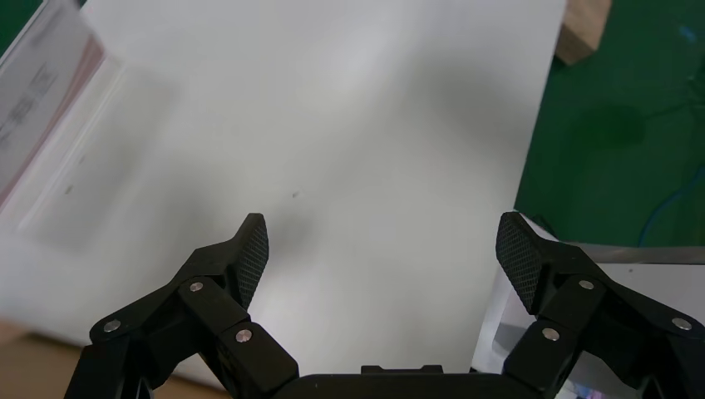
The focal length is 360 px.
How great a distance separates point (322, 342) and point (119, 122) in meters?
0.329

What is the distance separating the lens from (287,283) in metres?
0.417

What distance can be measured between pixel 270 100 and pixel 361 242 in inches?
7.95

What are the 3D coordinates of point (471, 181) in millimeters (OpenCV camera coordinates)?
(165, -31, 506)

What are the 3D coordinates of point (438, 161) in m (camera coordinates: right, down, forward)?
(0.115, -0.057, 0.489)

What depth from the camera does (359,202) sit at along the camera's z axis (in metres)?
0.451

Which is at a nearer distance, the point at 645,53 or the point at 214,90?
the point at 214,90

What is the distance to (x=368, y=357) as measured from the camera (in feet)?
1.457

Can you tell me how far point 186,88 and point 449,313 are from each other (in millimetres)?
427

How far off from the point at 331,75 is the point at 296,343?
32.5cm

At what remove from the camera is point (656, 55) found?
63.48 inches

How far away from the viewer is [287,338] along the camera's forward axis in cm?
41.4

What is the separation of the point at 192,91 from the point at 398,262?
0.316 meters

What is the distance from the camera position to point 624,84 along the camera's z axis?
5.005 feet

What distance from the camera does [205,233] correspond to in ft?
1.296

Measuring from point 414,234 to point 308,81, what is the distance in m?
0.235

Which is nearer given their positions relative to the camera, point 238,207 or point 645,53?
point 238,207

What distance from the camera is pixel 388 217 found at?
0.463 metres

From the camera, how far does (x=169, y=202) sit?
1.267 feet

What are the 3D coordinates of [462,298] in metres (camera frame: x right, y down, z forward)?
(0.150, 0.130, 0.496)

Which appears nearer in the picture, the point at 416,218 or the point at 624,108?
the point at 416,218
